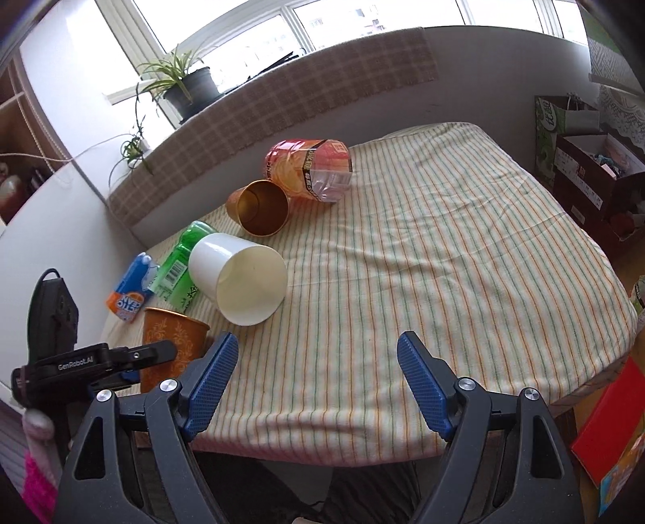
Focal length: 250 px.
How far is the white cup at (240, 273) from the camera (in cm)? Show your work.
Real span: about 6.5 cm
Opposite edges: (211, 300), (269, 247)
Span in pixels = sqrt((269 - 211)^2 + (300 - 247)^2) = 79 px
Depth = focal length * real span / span in pixels = 250 * 6.5 / 79 = 20.6 cm
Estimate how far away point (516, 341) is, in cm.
11.9
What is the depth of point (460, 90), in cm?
35.8
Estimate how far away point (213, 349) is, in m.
0.093
